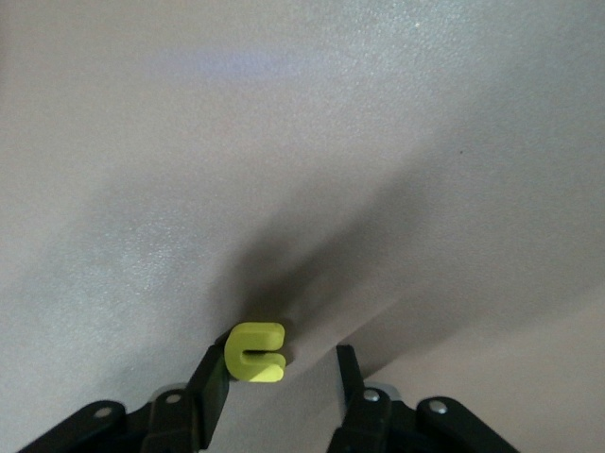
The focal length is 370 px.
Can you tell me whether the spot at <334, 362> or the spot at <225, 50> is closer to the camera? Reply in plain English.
The closer one is the spot at <225, 50>.
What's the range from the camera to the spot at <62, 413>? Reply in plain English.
Estimated at 6.5 inches.
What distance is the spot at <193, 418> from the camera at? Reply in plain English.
I'd estimate 4.2 inches.
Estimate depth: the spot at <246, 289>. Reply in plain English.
Its depth is about 5.8 inches.
